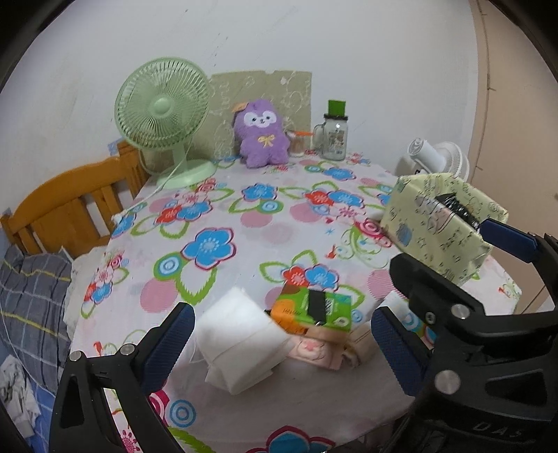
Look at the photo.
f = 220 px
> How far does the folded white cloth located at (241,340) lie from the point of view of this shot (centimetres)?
16.5
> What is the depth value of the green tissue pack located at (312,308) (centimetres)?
18.6
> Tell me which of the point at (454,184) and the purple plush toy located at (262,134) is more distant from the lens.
purple plush toy located at (262,134)
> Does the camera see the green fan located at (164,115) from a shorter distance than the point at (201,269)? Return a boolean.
false
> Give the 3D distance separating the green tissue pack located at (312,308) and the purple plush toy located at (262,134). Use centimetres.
48.8
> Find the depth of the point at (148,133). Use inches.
13.5
